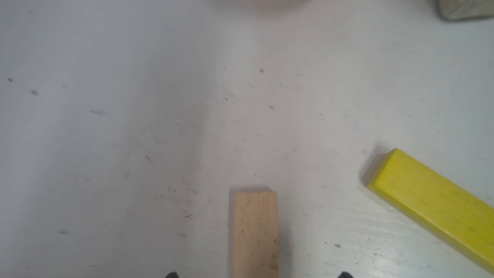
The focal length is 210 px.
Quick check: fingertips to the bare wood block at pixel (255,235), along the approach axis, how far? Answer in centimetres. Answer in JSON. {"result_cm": 4.0}
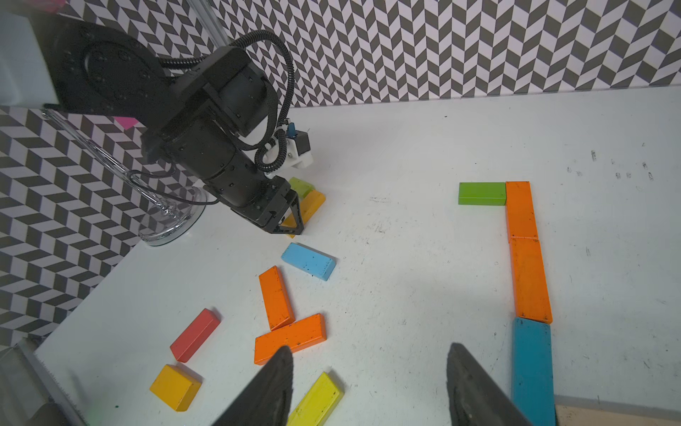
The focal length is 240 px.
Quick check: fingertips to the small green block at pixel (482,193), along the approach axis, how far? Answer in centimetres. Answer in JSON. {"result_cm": 24.7}
